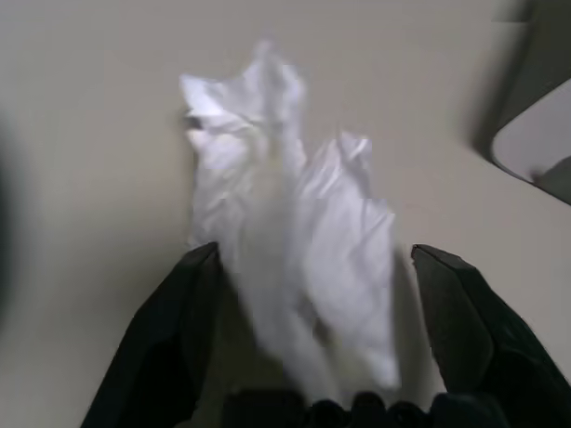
Query: How far from the camera would you say pixel 520,189 is, in meters? Just the number.
Result: 0.150
Query: camera to the tissue @ 283,232 distance pls
Give it in meters. Just the number.
Result: 0.120
Query: Compare the depth of pixel 519,136 and pixel 99,401; which is closer to the camera?
Result: pixel 99,401
Query: what is distance of pixel 256,183 to the camera
Give it in meters. Just the number.
Result: 0.130
